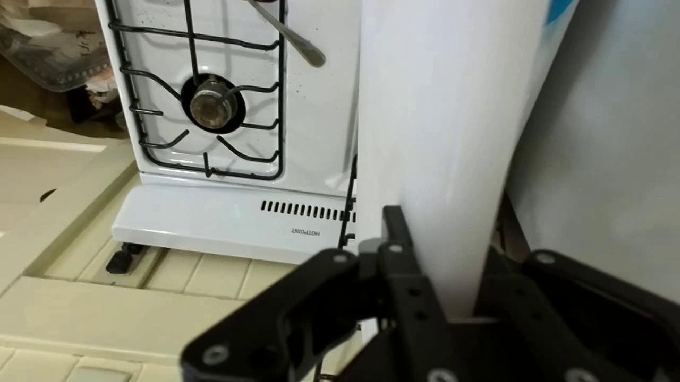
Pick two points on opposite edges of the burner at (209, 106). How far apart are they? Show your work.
Real span ≈ 8.6 cm
Opposite edges: (193, 123), (232, 84)
Apparent span = √((232 - 193)² + (123 - 84)²) = 55 px
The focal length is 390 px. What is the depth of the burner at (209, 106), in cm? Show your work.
Depth = focal length · real span / apparent span = 390 · 8.6 / 55 = 61.0 cm
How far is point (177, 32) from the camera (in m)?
0.54
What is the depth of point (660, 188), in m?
0.38
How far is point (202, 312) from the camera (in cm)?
56.2
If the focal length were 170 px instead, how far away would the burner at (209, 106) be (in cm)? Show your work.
Depth = focal length · real span / apparent span = 170 · 8.6 / 55 = 26.6 cm
